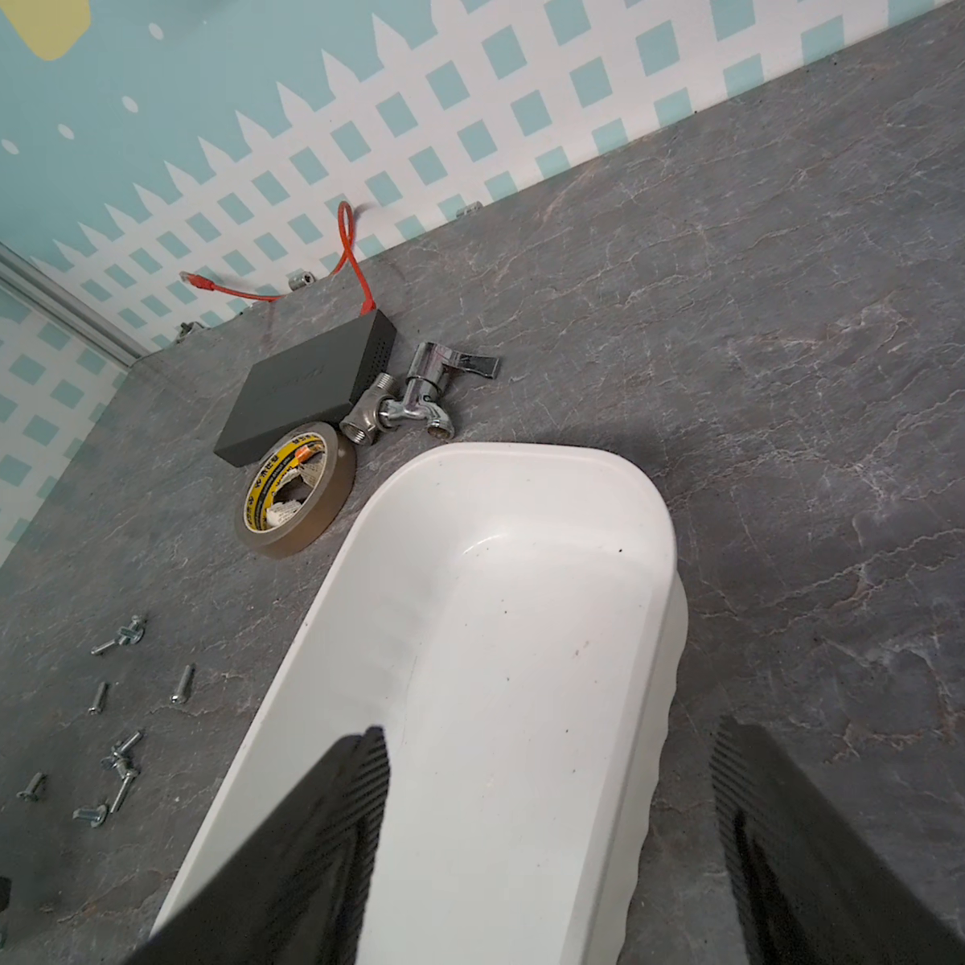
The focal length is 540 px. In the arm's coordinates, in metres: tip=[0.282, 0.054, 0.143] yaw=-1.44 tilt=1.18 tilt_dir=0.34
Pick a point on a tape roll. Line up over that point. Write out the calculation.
Tape roll: at (311, 464)
Going straight down, the gripper lands at: (719, 852)
Gap right in the picture ≈ -0.265 m
Gap up in the picture ≈ 0.240 m
Picture right, in the arm's axes = (cos(yaw), sin(yaw)) = (cos(-1.44), sin(-1.44)) = (0.130, -0.991)
Picture up, in the arm's axes = (-sin(yaw), cos(yaw)) = (0.991, 0.130)
Move = gap right * picture right + gap up * picture up = -0.265 * (0.130, -0.991) + 0.240 * (0.991, 0.130) = (0.203, 0.294) m
New position = tip + move = (0.282, 0.054) + (0.203, 0.294) = (0.485, 0.348) m
Length of the move = sqrt(0.203^2 + 0.294^2) = 0.357 m
Lined up to begin with (within 0.02 m)? 0.357 >= 0.02, so no
